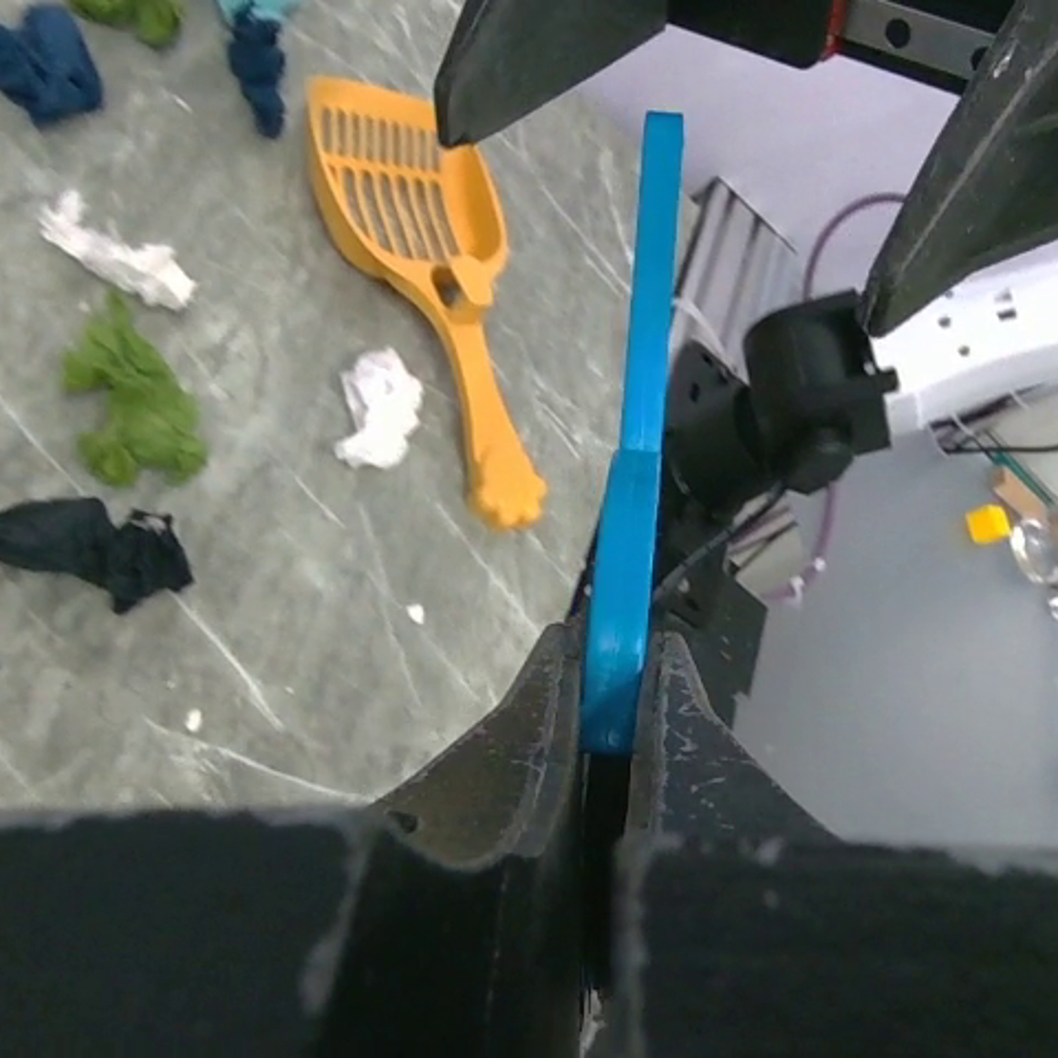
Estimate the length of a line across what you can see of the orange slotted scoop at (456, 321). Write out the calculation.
Physical span ≈ 24.5 cm
Endpoints: (361, 84), (535, 519)
Span in the image = √((535 - 361)² + (519 - 84)²) = 469 px
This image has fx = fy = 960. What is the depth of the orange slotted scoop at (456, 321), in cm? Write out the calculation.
Depth = focal length · physical span / span in the image = 960 · 24.5 / 469 = 50.1 cm
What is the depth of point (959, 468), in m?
0.860
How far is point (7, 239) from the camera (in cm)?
36.7
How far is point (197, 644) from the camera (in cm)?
36.0
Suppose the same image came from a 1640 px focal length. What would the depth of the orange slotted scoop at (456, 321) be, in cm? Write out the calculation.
Depth = focal length · physical span / span in the image = 1640 · 24.5 / 469 = 85.7 cm
